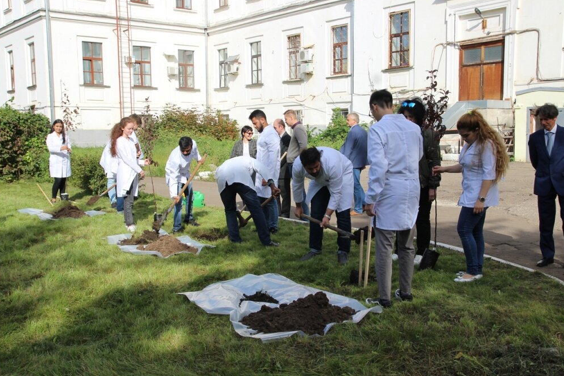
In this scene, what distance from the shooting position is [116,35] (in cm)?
2611

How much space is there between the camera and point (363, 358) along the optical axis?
141 inches

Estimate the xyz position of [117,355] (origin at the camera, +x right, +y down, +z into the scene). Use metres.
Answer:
(-1.19, 1.21, 3.74)

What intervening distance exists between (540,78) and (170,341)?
1658cm

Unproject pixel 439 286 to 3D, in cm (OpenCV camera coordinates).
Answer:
(155, 97, 513)

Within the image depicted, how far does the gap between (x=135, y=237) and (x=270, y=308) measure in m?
3.72

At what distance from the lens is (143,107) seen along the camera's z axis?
26925 mm

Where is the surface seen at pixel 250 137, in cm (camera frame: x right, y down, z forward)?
(-56, -91, 929)

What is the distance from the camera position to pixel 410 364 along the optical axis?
3529 millimetres

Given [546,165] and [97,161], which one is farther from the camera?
[97,161]

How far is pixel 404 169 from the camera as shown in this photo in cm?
443

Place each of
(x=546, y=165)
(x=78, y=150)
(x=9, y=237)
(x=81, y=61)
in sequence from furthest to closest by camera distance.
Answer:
(x=81, y=61), (x=78, y=150), (x=9, y=237), (x=546, y=165)

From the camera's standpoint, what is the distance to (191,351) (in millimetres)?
3799

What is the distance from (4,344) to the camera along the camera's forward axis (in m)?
4.01

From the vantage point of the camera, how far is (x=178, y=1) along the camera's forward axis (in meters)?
28.1

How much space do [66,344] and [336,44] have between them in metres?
20.8

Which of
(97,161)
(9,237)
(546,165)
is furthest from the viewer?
(97,161)

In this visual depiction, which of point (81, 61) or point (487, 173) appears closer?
point (487, 173)

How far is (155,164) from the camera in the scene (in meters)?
9.53

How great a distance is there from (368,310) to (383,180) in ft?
3.56

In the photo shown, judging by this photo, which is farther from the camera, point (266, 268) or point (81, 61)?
point (81, 61)

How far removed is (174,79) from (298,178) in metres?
23.5

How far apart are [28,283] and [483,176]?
485 cm
